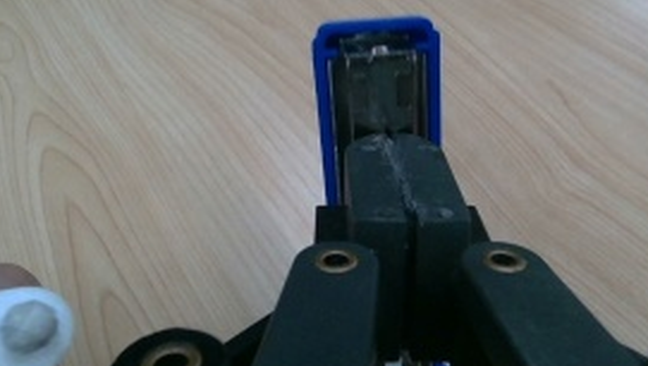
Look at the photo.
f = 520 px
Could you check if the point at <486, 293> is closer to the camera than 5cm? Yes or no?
no
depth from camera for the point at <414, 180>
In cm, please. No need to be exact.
9cm, roughly.
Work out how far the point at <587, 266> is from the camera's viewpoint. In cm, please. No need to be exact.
The depth is 20cm.
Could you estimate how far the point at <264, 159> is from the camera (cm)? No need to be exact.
About 24cm.
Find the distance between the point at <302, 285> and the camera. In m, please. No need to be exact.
Around 0.07m.
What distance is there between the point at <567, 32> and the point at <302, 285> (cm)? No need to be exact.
About 27cm.
